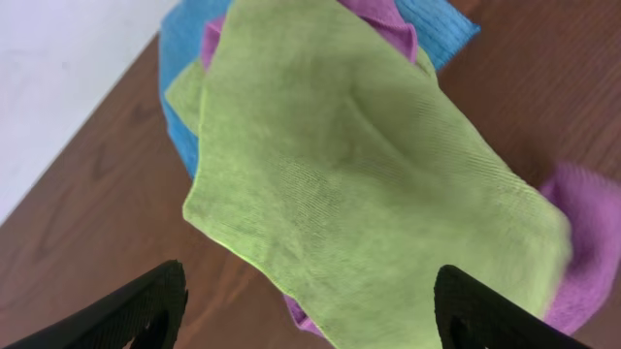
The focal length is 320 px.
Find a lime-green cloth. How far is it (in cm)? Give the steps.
Position in the image: (356, 192)
Edges: (278, 287), (443, 94)
Size in pixels = sqrt((443 - 278)^2 + (287 - 94)^2) = 254 px
Actual size: about 19.6 cm
Distance from the camera = focal length * actual size / size in pixels = 320 * 19.6 / 254 = 24.7 cm
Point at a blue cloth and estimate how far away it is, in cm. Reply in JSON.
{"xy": [444, 29], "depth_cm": 27.5}
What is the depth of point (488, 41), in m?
0.263
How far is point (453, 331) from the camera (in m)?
0.084
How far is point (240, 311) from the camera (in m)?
0.291
